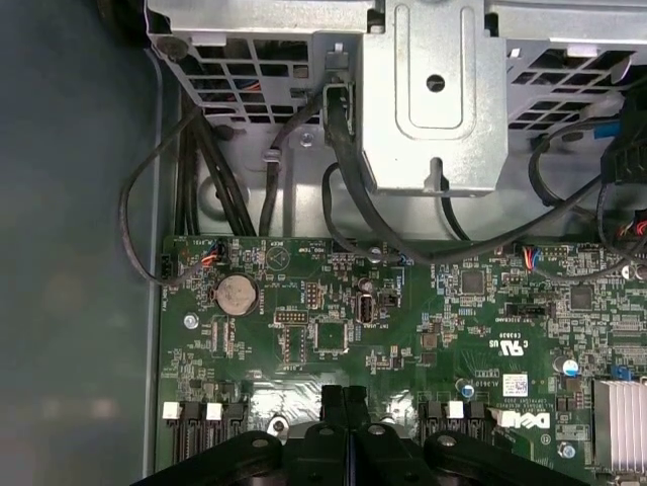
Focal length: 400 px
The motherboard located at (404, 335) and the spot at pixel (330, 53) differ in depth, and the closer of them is the spot at pixel (330, 53).
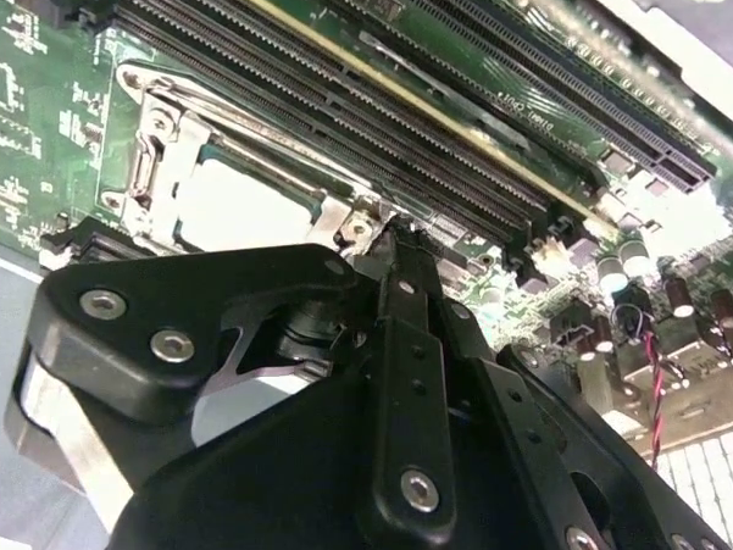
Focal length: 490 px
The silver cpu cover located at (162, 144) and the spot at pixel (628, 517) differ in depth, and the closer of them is the spot at pixel (628, 517).
